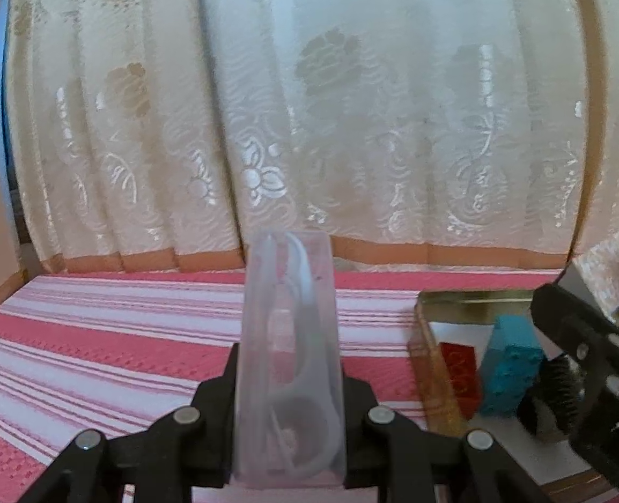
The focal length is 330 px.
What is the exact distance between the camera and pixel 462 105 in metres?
0.34

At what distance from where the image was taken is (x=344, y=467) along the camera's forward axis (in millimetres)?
60

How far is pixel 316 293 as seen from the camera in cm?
8.5

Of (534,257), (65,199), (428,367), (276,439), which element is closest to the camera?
(276,439)

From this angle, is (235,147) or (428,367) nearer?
(428,367)

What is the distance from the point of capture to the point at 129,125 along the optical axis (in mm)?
361

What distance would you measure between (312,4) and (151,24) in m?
0.19

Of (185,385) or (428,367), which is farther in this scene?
(185,385)

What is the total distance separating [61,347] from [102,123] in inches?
11.35

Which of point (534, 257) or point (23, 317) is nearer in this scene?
point (23, 317)

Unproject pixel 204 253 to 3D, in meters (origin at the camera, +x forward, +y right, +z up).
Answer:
(0.423, -0.141, -0.002)

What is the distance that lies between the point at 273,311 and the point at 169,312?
302 mm

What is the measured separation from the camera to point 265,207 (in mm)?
391

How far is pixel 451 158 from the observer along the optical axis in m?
0.38

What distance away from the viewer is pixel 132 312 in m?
0.34

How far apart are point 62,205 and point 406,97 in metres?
0.50

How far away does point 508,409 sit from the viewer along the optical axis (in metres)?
0.18

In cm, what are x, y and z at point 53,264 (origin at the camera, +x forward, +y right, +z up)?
(44.2, -44.1, -1.6)

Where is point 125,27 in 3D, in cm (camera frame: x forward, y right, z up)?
(30.4, -23.1, 30.0)

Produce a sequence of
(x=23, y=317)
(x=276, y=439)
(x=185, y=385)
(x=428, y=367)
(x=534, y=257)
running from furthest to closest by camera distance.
(x=534, y=257)
(x=23, y=317)
(x=185, y=385)
(x=428, y=367)
(x=276, y=439)

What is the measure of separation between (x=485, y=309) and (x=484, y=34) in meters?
0.33

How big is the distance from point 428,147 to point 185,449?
1.324 ft

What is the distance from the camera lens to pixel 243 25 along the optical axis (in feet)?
0.96
